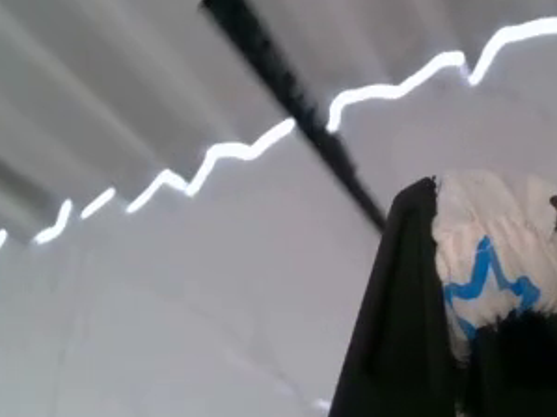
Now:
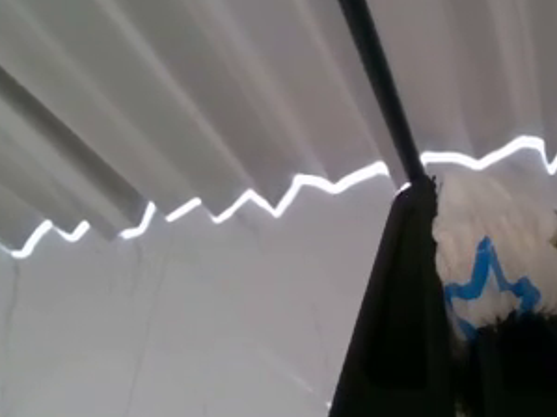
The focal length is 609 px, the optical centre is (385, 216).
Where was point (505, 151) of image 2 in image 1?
[425, 73]
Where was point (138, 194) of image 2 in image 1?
[48, 193]
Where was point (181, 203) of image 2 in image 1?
[95, 196]
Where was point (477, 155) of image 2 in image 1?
[396, 82]
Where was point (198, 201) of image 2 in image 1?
[112, 191]
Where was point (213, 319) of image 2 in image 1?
[138, 299]
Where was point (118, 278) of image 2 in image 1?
[38, 280]
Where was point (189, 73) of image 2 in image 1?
[61, 30]
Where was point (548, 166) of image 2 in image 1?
[470, 77]
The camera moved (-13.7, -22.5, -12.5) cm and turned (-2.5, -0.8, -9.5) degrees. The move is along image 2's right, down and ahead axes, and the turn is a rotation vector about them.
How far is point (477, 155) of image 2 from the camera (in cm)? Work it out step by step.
In image 1: (396, 82)
Lens distortion: small
With the camera's turn undone = (396, 82) rotated by (2.5, 0.8, 9.5) degrees = (429, 58)
Disparity in y = 58 - 155 = -97 px
Pixels from centre = 58 - 216 = -158 px
Depth = (focal length * move down - pixels from centre * move ahead) / disparity = (609 * (-22.5) - (-158) * (-12.5)) / (-97) = (-13702.5 - 1975) / (-97) = -15677.5 / (-97) = 161.6 cm
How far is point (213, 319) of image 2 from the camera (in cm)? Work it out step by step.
In image 1: (138, 299)
Lens distortion: small
With the camera's turn undone = (138, 299) rotated by (2.5, 0.8, 9.5) degrees = (141, 231)
Disparity in y = 231 - 319 = -88 px
Pixels from centre = 231 - 216 = 15 px
Depth = (focal length * move down - pixels from centre * move ahead) / disparity = (609 * (-22.5) - 15 * (-12.5)) / (-88) = (-13702.5 - (-187.5)) / (-88) = -13515 / (-88) = 153.6 cm
